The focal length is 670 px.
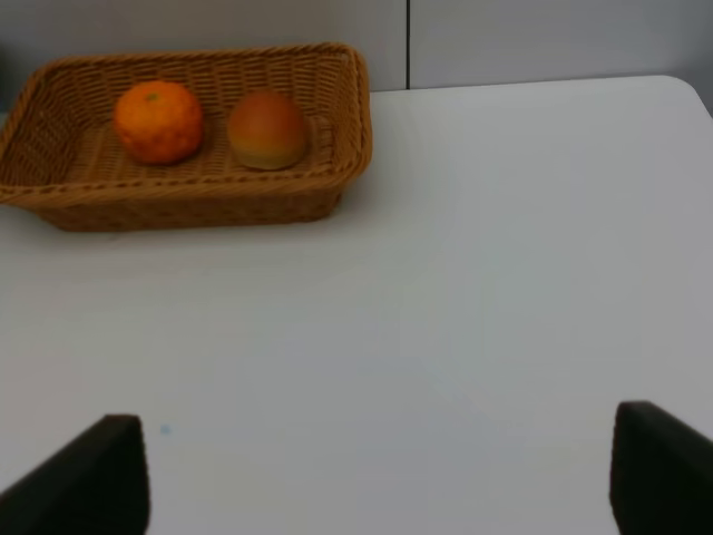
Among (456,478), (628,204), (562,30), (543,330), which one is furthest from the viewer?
(562,30)

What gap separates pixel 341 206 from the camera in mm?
562

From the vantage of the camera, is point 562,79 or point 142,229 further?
point 562,79

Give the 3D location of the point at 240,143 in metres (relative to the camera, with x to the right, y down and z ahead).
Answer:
(-0.095, -0.106, 0.552)

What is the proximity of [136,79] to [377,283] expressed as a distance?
0.305 meters

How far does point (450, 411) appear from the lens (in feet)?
1.392

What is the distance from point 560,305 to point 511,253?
0.059m

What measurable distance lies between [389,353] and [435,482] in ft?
0.311

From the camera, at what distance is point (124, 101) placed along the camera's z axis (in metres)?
0.563

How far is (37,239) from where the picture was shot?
1.821ft

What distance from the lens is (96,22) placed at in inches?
23.99

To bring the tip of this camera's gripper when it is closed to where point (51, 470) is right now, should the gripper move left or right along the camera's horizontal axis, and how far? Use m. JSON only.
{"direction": "left", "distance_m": 0.048}

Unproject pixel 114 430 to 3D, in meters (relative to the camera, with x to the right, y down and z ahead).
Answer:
(-0.040, 0.027, 0.113)

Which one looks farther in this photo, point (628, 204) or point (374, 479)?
point (628, 204)

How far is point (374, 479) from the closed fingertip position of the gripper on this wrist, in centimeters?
29.1

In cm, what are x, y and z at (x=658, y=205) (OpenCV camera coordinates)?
(24.2, -5.3, 54.1)

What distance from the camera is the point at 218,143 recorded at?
60.8 centimetres

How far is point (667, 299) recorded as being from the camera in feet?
1.558

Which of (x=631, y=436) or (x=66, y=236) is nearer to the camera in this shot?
(x=631, y=436)

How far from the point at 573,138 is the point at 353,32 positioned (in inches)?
8.76

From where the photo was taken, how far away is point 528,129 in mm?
618

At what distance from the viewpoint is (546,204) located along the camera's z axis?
0.549 metres

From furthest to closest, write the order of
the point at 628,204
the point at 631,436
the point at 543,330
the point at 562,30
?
the point at 562,30 > the point at 628,204 > the point at 543,330 > the point at 631,436

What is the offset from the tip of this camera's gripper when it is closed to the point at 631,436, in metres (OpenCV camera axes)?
(0.043, -0.002, -0.002)

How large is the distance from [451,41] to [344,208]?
8.09 inches

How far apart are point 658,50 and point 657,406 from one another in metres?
0.387

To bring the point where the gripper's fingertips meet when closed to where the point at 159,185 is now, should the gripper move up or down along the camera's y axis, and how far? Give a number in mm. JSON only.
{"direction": "up", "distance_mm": 95}
